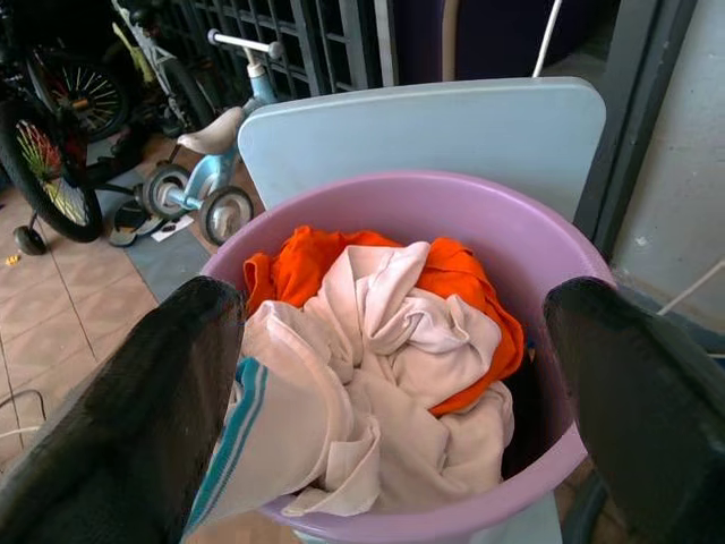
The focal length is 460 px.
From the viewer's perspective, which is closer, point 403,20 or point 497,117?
point 497,117

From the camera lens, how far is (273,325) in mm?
342

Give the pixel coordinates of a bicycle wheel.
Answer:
[45,149]

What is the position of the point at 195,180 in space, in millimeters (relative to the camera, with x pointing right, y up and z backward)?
(-493, 246, -1353)

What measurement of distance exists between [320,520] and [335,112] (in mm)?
360

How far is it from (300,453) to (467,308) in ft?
0.592

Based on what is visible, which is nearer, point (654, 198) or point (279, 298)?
point (279, 298)

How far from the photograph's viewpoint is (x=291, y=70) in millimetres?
1413

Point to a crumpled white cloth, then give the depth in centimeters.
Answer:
(385, 363), 37.0 centimeters

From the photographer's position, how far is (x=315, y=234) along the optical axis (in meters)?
0.427

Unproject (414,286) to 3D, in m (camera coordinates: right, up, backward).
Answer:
(0.045, -0.019, -0.404)

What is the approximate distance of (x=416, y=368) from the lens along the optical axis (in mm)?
353

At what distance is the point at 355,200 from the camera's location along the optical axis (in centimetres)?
45.4

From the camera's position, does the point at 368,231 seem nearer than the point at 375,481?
No

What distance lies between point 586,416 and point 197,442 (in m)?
0.072

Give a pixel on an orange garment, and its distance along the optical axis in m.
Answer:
(453, 285), 0.395 m

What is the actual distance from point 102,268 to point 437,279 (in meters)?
1.235

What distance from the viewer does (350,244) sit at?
0.458m

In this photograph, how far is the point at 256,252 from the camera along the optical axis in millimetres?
423

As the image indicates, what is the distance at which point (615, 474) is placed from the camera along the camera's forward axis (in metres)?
0.079
